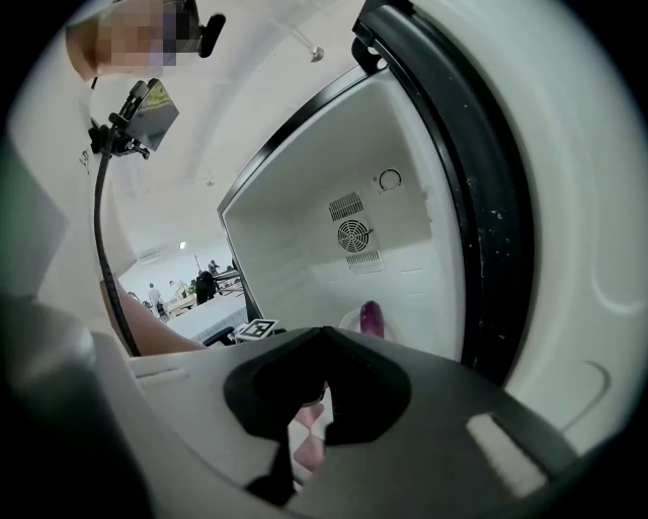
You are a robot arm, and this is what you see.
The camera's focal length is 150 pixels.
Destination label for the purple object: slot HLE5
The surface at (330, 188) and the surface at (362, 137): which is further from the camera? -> The surface at (330, 188).
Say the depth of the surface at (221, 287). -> Approx. 222.7 centimetres.
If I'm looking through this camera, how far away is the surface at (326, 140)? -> Approx. 17.6 centimetres.
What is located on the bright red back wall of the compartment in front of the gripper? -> The back wall of the compartment is white, not red, and it has vents and a fan grille on it.
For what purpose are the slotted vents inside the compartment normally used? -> Allowing air to circulate
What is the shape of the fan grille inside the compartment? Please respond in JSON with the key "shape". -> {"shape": "circular"}
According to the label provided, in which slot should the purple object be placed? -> Slot HLE5
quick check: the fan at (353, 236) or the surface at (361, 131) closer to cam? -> The surface at (361, 131).
